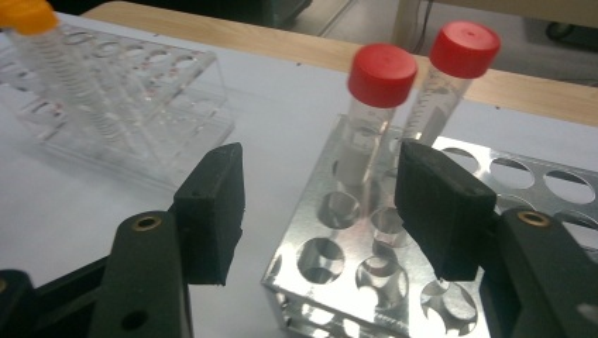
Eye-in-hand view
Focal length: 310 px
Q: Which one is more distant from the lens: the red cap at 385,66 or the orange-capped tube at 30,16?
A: The more distant is the orange-capped tube.
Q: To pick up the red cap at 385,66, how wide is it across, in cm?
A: Something like 1.9 cm.
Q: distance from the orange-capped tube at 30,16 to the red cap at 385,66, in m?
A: Approximately 0.183 m.
